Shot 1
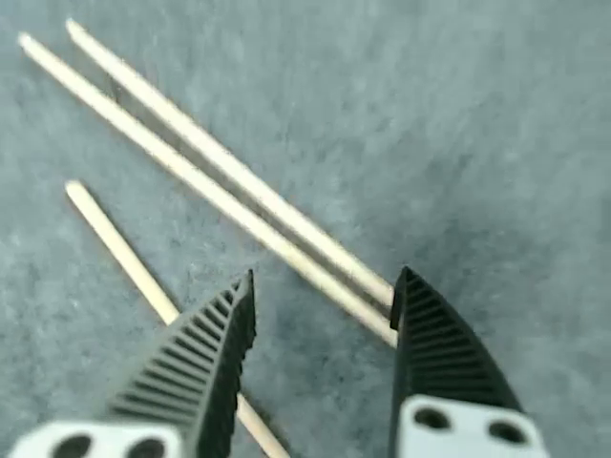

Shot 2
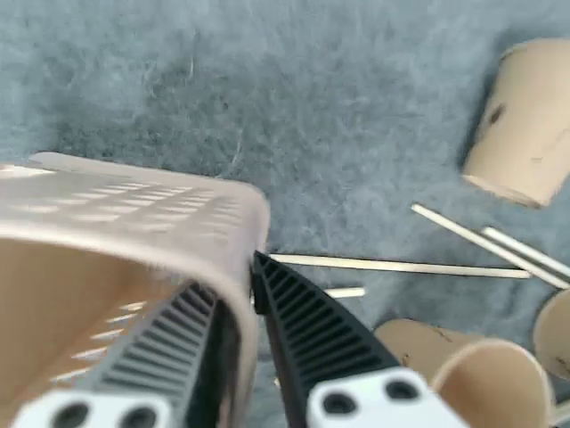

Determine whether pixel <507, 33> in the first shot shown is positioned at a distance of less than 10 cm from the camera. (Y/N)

N

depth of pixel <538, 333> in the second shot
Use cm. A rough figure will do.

The camera is 29 cm from pixel <538, 333> in the second shot.

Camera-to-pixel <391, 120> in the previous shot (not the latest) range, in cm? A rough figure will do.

Pixel <391, 120> in the previous shot (not the latest) sits about 18 cm away.

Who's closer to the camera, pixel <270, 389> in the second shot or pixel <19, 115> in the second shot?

The closer one is pixel <19, 115> in the second shot.

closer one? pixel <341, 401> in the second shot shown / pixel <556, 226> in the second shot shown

Pixel <341, 401> in the second shot shown is closer.

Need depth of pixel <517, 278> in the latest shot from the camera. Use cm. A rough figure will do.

About 28 cm from the camera.

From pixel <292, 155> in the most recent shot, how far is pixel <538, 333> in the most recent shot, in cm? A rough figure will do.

Straight line: 22 cm.

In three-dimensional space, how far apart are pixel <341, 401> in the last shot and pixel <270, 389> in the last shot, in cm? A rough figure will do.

Around 21 cm, point to point.

